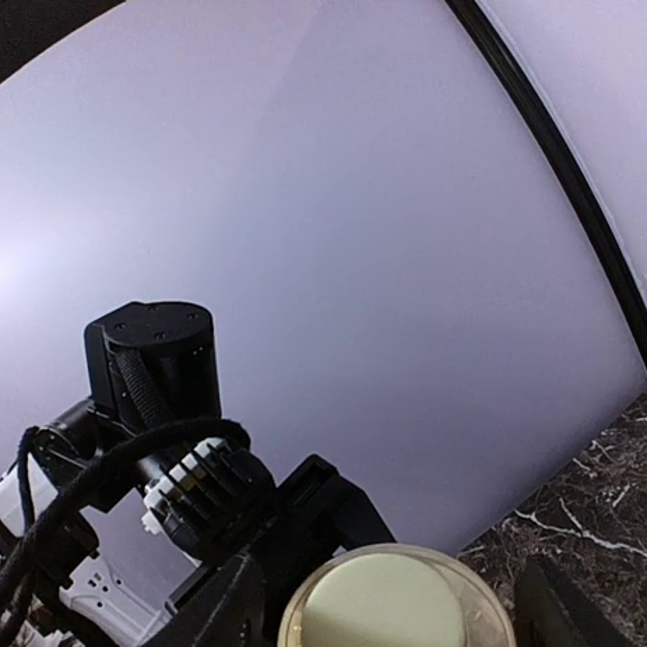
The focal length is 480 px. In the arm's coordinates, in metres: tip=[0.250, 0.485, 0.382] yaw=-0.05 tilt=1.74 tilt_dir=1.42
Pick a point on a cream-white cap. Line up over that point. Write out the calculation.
Cream-white cap: pixel (382, 615)
Where the gripper would land: below the picture
Offset right in the picture: about 0.003 m
Offset up in the picture: about -0.018 m (measured parallel to the ground, though from here the point appears above the landing spot)
Picture right, in the arm's axes = (cos(yaw), sin(yaw)) = (cos(-0.05), sin(-0.05)) = (0.999, -0.050)
Picture up, in the arm's axes = (-sin(yaw), cos(yaw)) = (0.050, 0.999)
Move = offset right * picture right + offset up * picture up = 0.003 * (0.999, -0.050) + (-0.018) * (0.050, 0.999) = (0.002, -0.018) m
Goal = tip + move = (0.250, 0.485) + (0.002, -0.018) = (0.252, 0.467) m
Distance to move = sqrt(0.002^2 + (-0.018)^2) = 0.018 m
Lined up already (within 0.02 m)? 0.018 < 0.02, so yes
